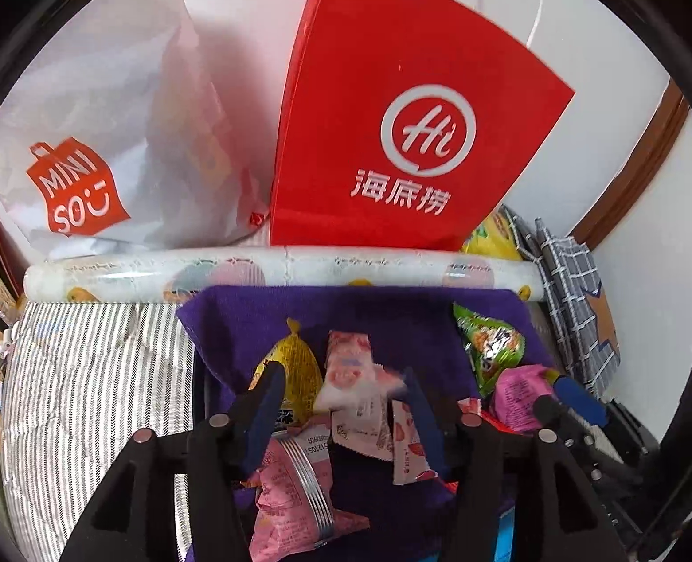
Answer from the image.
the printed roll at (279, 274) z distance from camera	19.9 cm
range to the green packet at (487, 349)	21.4 cm
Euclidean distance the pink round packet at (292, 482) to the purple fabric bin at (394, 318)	16.6 cm
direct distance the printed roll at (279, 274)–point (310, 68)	15.1 cm
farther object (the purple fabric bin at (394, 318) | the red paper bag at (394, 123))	the purple fabric bin
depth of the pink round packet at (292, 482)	10.0 cm
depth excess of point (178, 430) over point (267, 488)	4.4 cm
